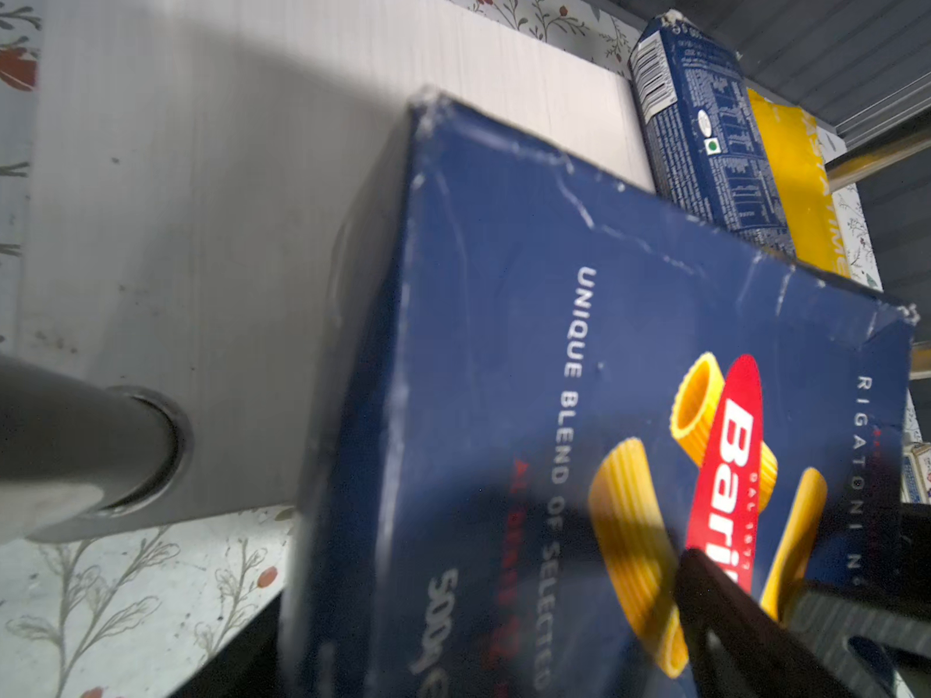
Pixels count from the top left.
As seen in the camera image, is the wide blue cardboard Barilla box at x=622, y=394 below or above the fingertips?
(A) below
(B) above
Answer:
(B)
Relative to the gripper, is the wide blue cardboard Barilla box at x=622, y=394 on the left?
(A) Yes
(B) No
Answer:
(B)
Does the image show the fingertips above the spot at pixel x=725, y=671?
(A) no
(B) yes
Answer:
(B)
